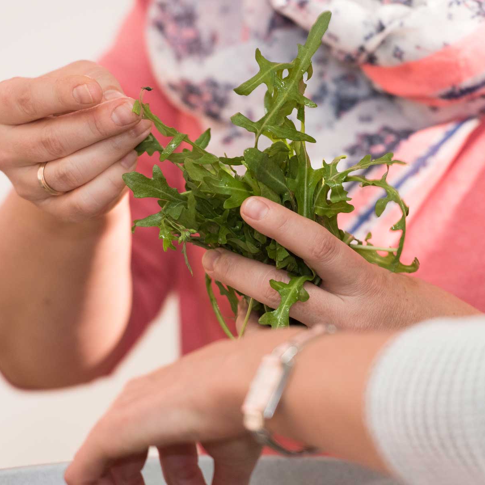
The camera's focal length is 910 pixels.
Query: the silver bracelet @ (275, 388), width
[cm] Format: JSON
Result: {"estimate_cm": 6.3}
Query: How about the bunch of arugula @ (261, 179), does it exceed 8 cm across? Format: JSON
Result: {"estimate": true}
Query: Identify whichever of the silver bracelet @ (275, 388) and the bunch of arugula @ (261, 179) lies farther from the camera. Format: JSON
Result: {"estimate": "bunch of arugula"}
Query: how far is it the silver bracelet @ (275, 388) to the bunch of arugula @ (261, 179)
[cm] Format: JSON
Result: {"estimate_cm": 17.0}
